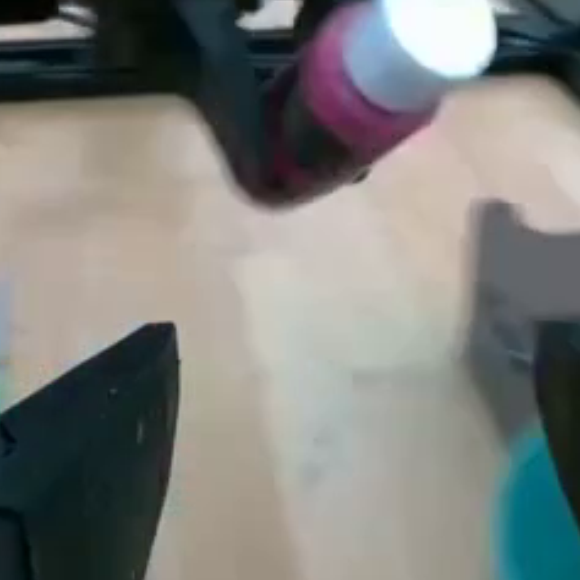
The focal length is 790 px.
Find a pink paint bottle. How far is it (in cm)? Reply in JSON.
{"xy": [407, 42], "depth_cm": 15.7}
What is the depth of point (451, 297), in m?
0.453
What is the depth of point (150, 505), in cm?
9.0
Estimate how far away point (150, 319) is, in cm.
43.3
